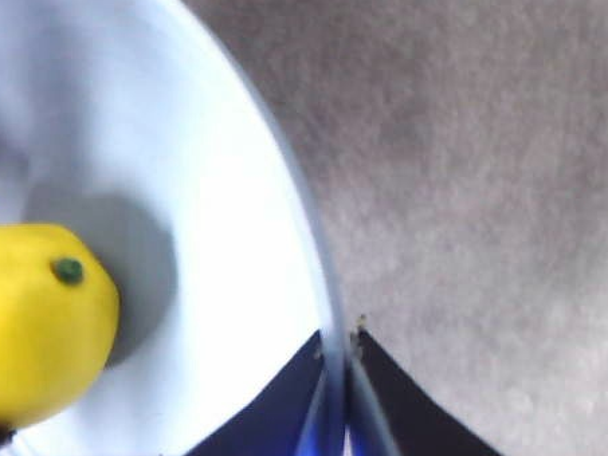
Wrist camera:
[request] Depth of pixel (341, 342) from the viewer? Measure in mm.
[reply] About 113 mm
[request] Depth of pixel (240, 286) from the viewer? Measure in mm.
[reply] About 158 mm
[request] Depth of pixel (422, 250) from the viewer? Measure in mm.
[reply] About 235 mm
